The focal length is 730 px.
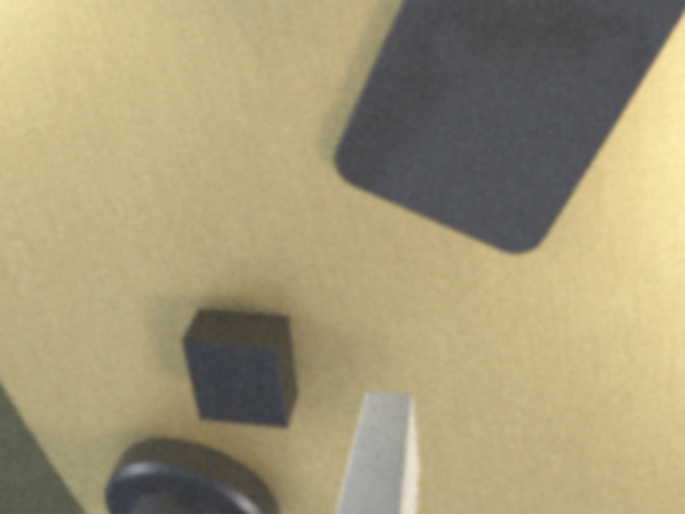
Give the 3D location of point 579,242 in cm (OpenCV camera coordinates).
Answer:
(8.3, -0.5, 24.9)

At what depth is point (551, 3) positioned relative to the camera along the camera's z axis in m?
0.201

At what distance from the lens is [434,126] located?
0.228 meters

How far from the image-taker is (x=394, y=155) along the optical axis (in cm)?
23.6

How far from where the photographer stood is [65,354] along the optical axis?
32.2 cm

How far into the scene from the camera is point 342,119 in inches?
9.51

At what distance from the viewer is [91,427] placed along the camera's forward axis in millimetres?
346

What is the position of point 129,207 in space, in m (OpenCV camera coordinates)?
(-0.082, -0.019, 0.275)

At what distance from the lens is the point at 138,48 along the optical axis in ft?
0.789

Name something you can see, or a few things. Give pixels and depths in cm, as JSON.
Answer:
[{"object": "block", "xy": [242, 368], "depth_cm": 27.6}]

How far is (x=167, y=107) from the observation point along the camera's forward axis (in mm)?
250
